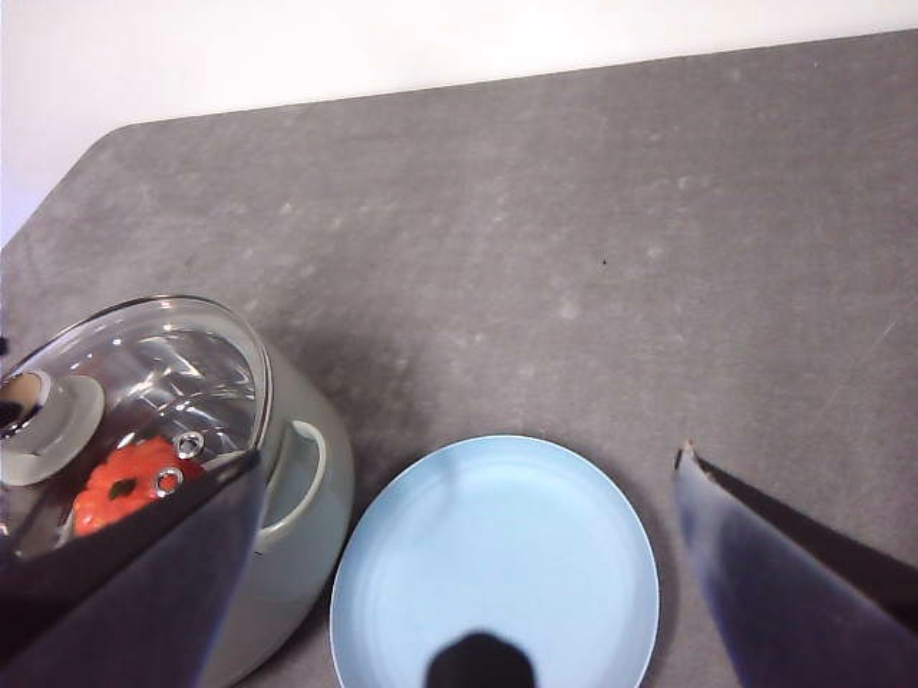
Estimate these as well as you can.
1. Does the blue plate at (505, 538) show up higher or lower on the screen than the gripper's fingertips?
Lower.
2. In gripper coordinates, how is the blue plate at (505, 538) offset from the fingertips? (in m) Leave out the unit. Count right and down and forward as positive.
[0.024, 0.199, 0.231]
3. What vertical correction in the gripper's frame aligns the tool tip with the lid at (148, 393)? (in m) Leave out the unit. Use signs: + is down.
0.134
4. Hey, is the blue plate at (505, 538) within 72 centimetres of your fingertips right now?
Yes.
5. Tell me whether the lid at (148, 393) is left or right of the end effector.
left
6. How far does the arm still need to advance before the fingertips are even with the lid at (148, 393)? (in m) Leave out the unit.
0.313
